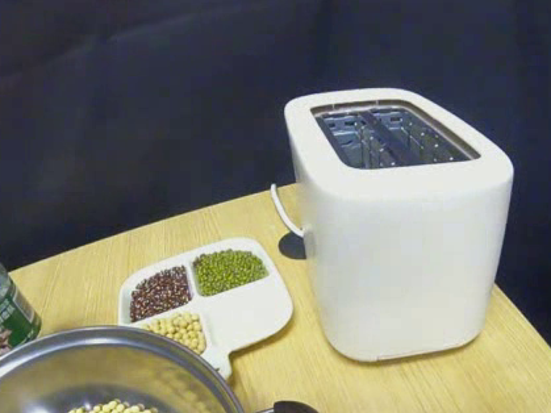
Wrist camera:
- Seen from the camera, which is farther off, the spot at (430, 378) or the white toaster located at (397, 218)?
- the spot at (430, 378)
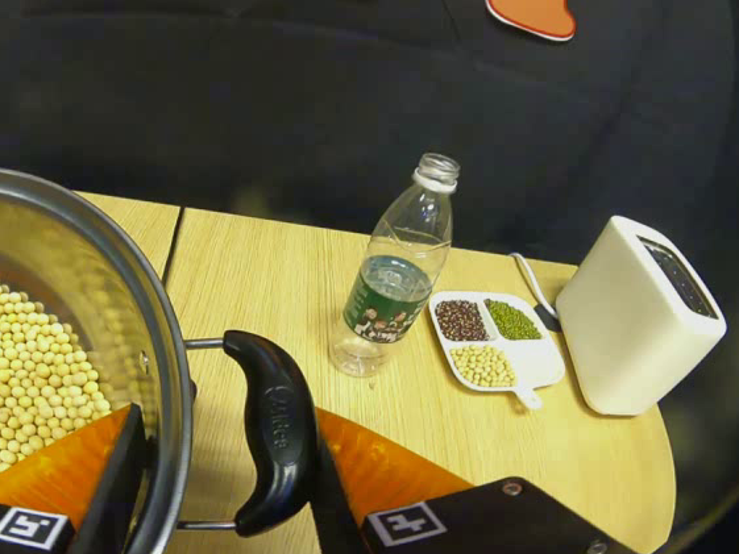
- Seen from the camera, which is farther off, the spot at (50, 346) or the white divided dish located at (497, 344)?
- the white divided dish located at (497, 344)
